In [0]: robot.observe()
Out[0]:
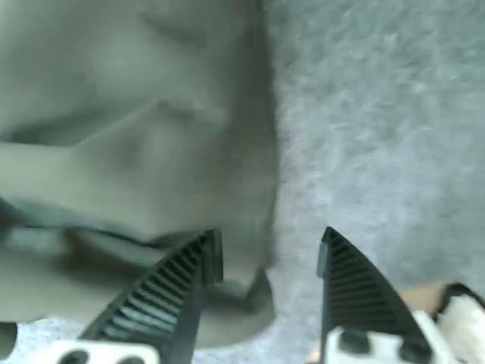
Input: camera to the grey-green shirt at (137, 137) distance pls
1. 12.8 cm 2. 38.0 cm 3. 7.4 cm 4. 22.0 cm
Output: 1
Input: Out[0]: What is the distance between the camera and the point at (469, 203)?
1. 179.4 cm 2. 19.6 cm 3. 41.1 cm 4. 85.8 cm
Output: 2
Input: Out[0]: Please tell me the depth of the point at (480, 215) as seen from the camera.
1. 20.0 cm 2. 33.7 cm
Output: 1
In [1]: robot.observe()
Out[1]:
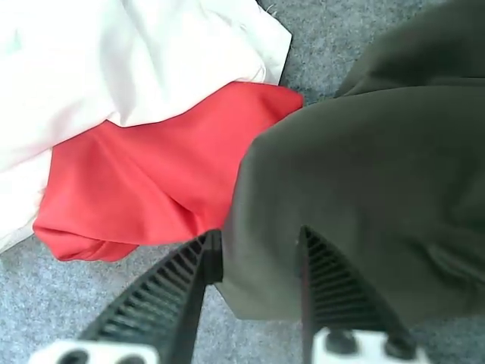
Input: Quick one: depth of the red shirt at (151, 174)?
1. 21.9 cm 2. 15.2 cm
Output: 1
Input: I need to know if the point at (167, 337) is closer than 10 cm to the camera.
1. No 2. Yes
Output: 2
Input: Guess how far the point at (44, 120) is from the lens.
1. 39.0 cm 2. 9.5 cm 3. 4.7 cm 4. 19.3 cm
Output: 4
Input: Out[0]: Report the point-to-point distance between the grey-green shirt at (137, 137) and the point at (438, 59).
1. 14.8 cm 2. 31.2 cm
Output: 1
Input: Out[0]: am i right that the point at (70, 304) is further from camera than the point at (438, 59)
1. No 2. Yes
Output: 1
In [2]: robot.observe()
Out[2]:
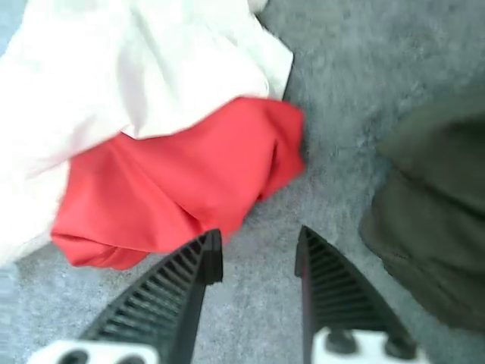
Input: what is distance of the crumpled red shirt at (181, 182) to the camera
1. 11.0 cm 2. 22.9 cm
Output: 2
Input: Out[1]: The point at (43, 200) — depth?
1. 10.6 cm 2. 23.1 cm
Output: 2
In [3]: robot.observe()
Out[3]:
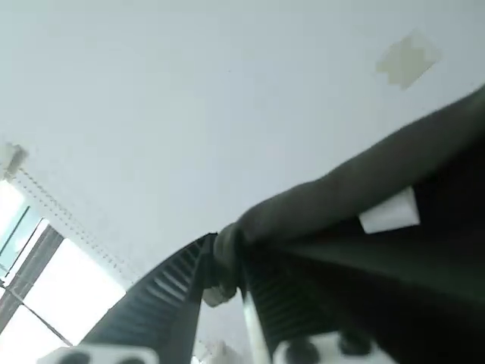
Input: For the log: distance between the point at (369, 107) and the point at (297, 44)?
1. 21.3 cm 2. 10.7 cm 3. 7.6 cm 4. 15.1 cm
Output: 4
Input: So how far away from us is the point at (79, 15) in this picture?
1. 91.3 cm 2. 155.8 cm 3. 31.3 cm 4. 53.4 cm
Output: 4
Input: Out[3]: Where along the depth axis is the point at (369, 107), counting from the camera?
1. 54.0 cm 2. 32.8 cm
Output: 1
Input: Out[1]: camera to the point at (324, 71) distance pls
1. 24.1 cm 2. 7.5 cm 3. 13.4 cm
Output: 1
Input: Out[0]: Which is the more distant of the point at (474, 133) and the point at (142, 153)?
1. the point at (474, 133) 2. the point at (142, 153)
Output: 1
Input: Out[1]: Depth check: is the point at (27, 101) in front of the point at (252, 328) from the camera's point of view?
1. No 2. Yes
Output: 2
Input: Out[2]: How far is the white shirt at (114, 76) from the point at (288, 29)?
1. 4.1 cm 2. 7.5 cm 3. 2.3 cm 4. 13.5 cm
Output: 4
